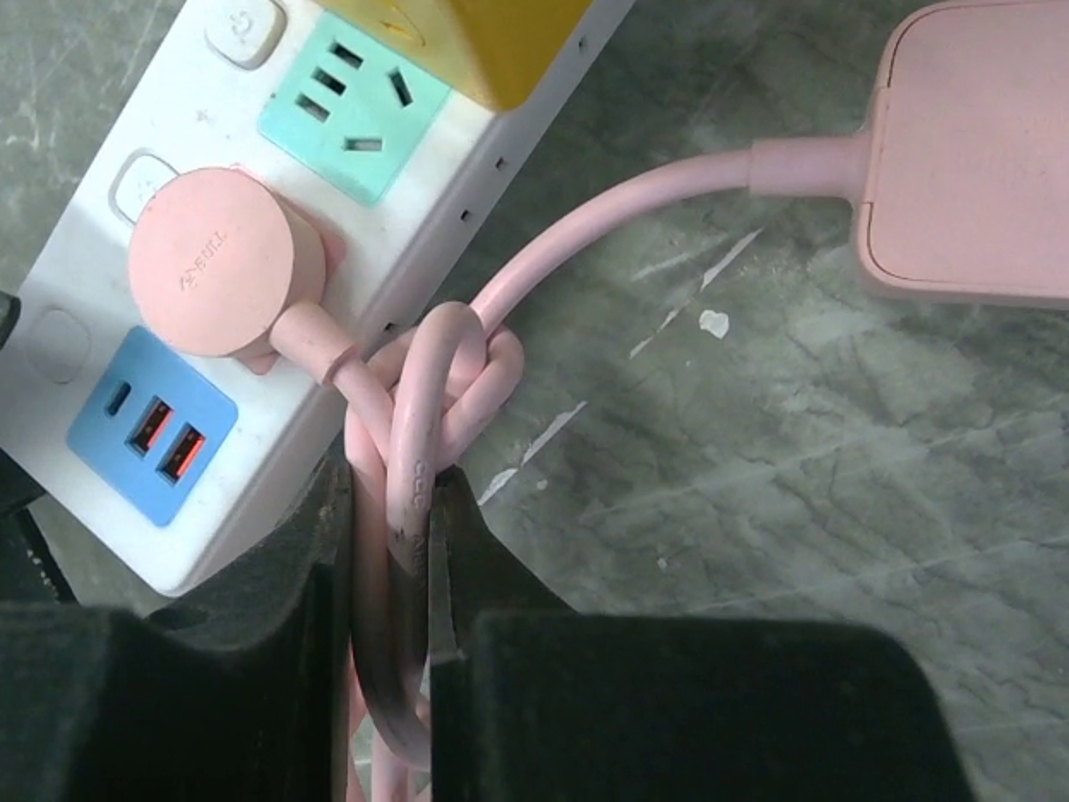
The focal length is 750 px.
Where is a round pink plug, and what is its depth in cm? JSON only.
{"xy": [225, 257], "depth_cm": 14.1}
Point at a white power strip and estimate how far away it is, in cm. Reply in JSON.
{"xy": [185, 129], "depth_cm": 16.1}
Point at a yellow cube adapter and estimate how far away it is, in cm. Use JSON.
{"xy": [477, 29], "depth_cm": 11.8}
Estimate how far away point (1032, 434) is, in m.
0.147
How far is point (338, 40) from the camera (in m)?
0.149
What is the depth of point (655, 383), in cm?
18.4
